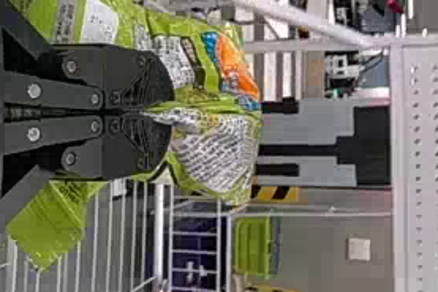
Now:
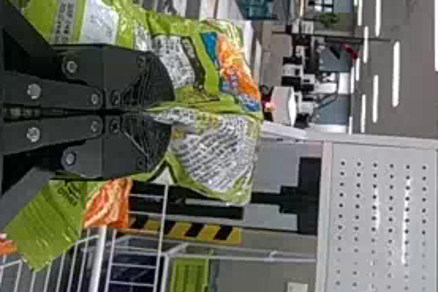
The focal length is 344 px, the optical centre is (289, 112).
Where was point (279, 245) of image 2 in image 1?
[336, 201]
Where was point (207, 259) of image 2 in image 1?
[268, 216]
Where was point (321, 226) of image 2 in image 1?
[396, 142]
